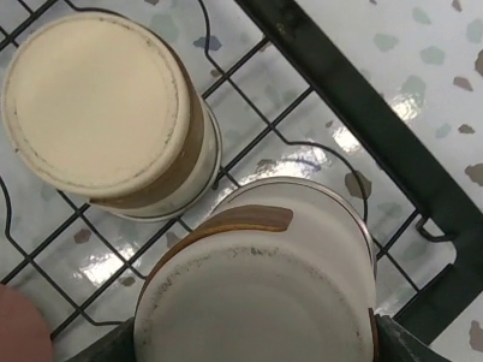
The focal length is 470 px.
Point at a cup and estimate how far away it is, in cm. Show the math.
Location: (106, 116)
Edge pixels: (49, 182), (175, 55)
Span in pixels = sqrt((175 - 49)^2 + (182 - 55)^2) = 179 px
Actual span: about 6.2 cm
Distance = focal length * actual span / span in pixels = 470 * 6.2 / 179 = 16.3 cm
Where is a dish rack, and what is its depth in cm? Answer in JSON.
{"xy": [298, 113], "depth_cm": 27.7}
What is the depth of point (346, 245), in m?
0.139
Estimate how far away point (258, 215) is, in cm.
13.1
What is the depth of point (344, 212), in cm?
16.9
